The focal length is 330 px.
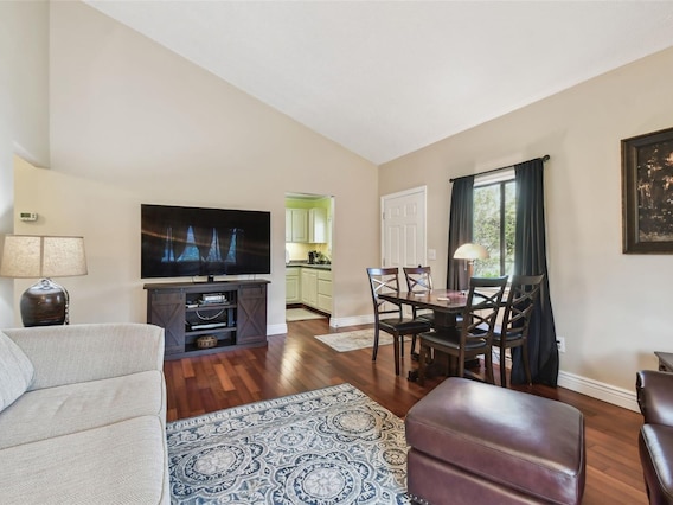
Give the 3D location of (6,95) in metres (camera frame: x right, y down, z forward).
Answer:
(-2.41, -1.15, 2.43)

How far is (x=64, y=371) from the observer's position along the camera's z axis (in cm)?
175

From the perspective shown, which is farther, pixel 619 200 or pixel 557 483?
pixel 619 200

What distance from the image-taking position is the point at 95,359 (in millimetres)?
1845

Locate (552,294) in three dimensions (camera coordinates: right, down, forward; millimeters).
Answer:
(1922, 373, 2881)

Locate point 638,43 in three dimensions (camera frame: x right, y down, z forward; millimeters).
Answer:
(2088, -1447, 2236)

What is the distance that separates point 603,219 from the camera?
8.34ft

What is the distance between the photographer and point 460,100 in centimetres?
329

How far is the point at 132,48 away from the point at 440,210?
3.99 meters

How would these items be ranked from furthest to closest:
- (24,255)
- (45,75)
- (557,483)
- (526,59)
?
(45,75), (526,59), (24,255), (557,483)

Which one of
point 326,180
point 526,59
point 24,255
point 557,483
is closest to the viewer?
point 557,483

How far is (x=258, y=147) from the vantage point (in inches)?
173

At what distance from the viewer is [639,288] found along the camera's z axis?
236 centimetres

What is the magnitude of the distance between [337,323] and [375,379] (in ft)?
6.76

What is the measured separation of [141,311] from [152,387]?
2.46m

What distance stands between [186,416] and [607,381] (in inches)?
125

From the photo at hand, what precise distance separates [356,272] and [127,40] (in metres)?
4.01

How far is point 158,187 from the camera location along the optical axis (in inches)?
152

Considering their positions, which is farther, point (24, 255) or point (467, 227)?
point (467, 227)

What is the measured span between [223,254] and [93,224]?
1.35m

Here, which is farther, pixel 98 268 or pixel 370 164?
pixel 370 164

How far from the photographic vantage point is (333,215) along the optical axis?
195 inches

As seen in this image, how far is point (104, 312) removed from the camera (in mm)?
3607
